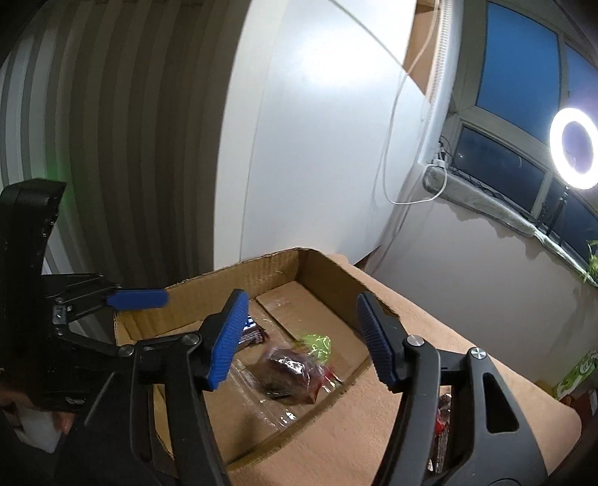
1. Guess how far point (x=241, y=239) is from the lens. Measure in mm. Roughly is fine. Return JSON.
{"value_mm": 249}
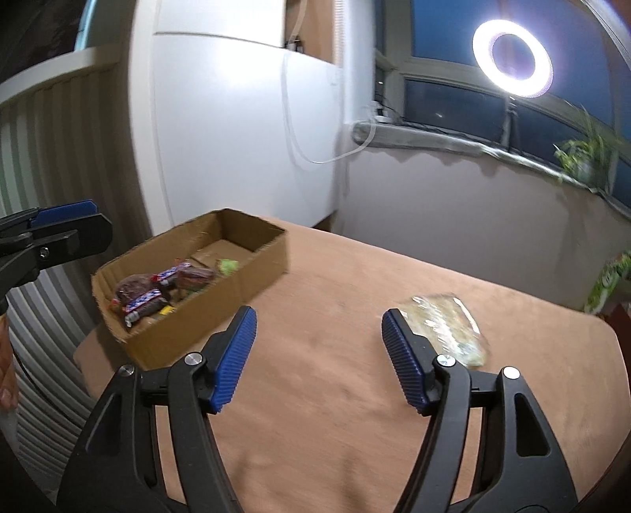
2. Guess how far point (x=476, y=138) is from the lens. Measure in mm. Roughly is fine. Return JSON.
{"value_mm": 1088}
